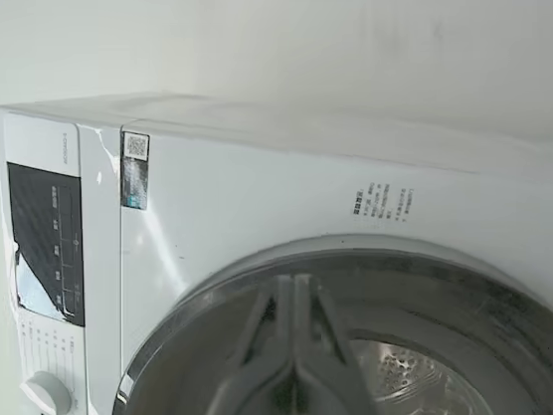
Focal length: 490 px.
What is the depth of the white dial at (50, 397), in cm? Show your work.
Actual span ≈ 5.3 cm
Edges: (32, 376), (64, 413)
Span in the image = √((64 − 32)² + (413 − 376)²) = 49 px
Depth = focal length × actual span / span in the image = 490 × 5.3 / 49 = 53.0 cm
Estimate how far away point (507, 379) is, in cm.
42.8
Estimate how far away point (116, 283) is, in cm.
48.2
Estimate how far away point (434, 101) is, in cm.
93.1
